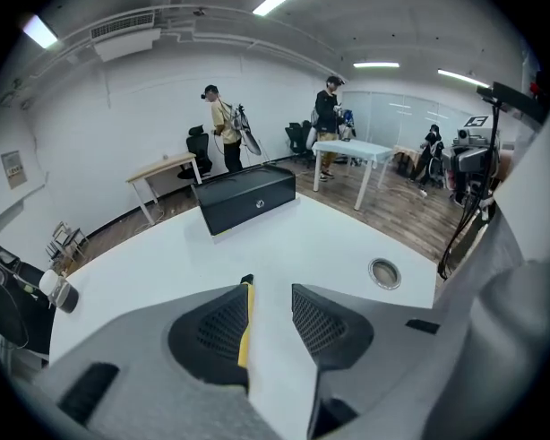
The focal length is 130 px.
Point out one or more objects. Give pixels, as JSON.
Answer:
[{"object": "knife", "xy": [251, 301]}]

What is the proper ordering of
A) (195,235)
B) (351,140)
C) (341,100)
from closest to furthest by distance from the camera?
(195,235), (351,140), (341,100)

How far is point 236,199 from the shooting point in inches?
10.57

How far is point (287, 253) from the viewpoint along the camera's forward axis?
25.1cm

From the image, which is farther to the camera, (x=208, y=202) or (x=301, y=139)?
(x=301, y=139)

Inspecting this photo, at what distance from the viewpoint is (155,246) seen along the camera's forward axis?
0.264m

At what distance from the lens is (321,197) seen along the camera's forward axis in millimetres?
1858

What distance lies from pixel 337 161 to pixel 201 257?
3.679m

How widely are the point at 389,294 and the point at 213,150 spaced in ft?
9.678

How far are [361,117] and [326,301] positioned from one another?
17.003ft

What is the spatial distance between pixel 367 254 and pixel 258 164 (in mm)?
3195

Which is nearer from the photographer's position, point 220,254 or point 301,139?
point 220,254

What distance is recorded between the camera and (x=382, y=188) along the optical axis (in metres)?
2.071

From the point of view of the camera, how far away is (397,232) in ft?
4.061

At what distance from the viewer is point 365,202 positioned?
67.66 inches

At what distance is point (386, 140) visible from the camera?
2993 mm

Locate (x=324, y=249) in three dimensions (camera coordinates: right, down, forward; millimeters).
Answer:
(96, 57, 251)

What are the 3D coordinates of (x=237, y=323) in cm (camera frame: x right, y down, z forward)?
(-3.0, 8.4, 9.3)
